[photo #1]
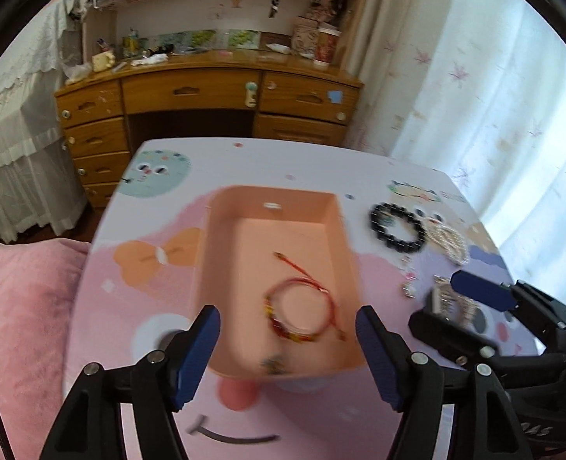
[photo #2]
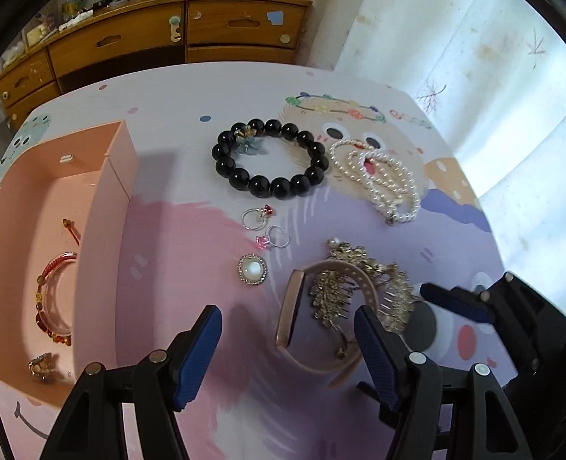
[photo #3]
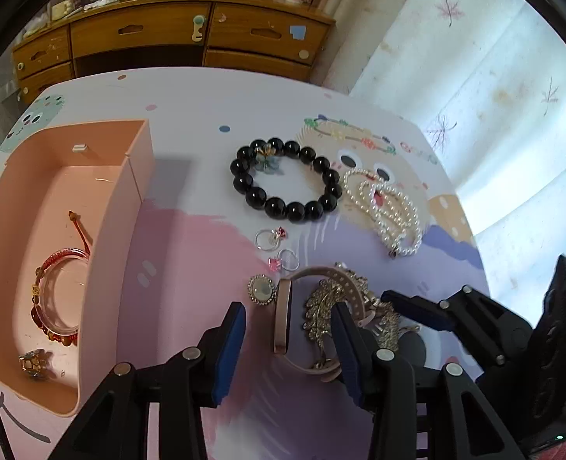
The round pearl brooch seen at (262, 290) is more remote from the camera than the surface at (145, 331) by 0.034 metres.
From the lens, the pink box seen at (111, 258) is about 0.107 metres away.
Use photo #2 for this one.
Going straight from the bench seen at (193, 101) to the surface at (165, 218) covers 0.145 metres.
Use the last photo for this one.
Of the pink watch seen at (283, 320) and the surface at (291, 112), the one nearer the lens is the pink watch seen at (283, 320).
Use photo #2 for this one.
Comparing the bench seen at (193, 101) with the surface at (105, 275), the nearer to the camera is the surface at (105, 275).
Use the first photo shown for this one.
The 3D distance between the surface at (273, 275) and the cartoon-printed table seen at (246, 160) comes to 0.202 metres.
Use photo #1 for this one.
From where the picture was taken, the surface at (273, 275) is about 0.230 metres away.
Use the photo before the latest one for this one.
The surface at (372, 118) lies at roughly 0.264 metres from the camera.
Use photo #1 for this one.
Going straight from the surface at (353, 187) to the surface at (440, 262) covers 0.173 metres.
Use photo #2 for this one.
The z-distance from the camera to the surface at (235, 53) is 0.587 metres.
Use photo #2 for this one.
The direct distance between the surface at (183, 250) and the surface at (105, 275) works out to 0.055 metres.
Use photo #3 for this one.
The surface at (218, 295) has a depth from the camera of 0.141 metres.
